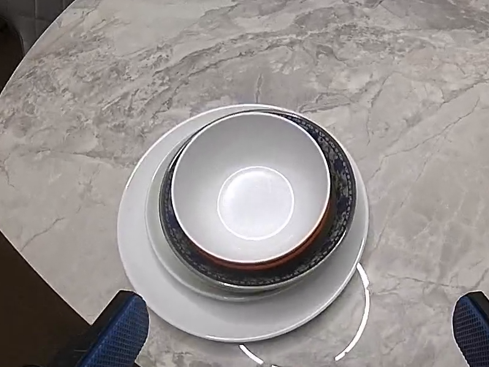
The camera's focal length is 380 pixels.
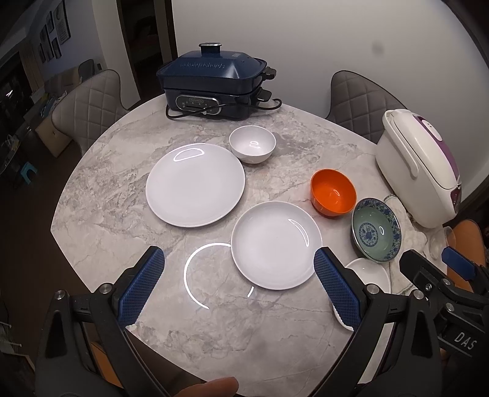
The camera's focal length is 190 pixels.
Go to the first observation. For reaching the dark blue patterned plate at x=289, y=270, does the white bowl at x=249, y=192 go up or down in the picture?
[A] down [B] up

A

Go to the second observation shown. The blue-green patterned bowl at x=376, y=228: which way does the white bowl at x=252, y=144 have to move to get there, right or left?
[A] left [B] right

B

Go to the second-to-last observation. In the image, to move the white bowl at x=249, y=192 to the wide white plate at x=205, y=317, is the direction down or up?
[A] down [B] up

A

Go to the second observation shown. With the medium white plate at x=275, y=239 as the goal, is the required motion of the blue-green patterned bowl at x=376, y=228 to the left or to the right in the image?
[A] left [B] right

A

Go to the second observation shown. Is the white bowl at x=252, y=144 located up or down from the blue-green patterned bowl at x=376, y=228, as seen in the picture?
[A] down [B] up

B

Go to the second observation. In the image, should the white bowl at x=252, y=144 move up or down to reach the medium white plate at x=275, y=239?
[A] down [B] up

A

